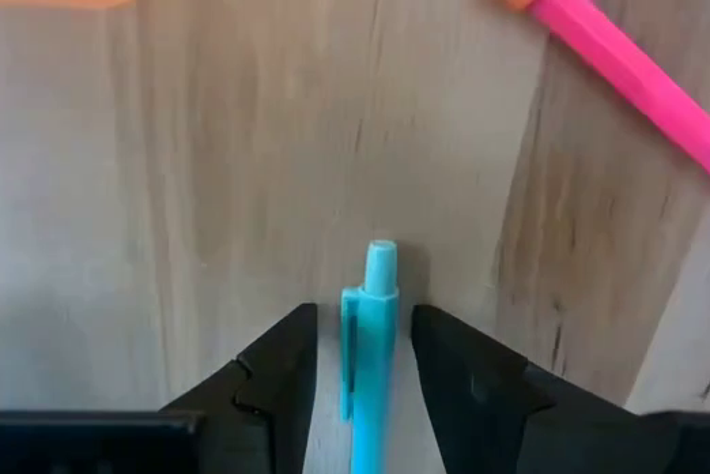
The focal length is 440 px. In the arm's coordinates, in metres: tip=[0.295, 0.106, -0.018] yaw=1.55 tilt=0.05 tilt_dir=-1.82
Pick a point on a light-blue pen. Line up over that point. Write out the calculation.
Light-blue pen: at (370, 357)
Where the gripper would land: (375, 325)
Gap right in the image ~ -0.001 m
Gap up in the image ~ -0.003 m
Image right, in the arm's axes = (cos(yaw), sin(yaw)) = (cos(1.55), sin(1.55)) = (0.021, 1.000)
Image up, in the arm's axes = (-sin(yaw), cos(yaw)) = (-1.000, 0.021)
Move = gap right * image right + gap up * image up = -0.001 * (0.021, 1.000) + (-0.003) * (-1.000, 0.021) = (0.003, -0.001) m
Goal = tip + move = (0.295, 0.106) + (0.003, -0.001) = (0.298, 0.105) m
Distance to move = sqrt(0.003**2 + (-0.001)**2) = 0.003 m
Lined up before moving (within 0.02 m)? 0.003 < 0.02, so yes
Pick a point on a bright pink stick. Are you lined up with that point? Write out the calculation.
Bright pink stick: at (652, 101)
Where the gripper would land: (375, 325)
Gap right in the image ~ 0.051 m
Gap up in the image ~ 0.053 m
Image right, in the arm's axes = (cos(yaw), sin(yaw)) = (cos(1.55), sin(1.55)) = (0.021, 1.000)
Image up, in the arm's axes = (-sin(yaw), cos(yaw)) = (-1.000, 0.021)
Move = gap right * image right + gap up * image up = 0.051 * (0.021, 1.000) + 0.053 * (-1.000, 0.021) = (-0.052, 0.052) m
Goal = tip + move = (0.295, 0.106) + (-0.052, 0.052) = (0.243, 0.158) m
Distance to move = sqrt((-0.052)**2 + 0.052**2) = 0.074 m
Lined up (within 0.02 m)? 0.074 >= 0.02, so no
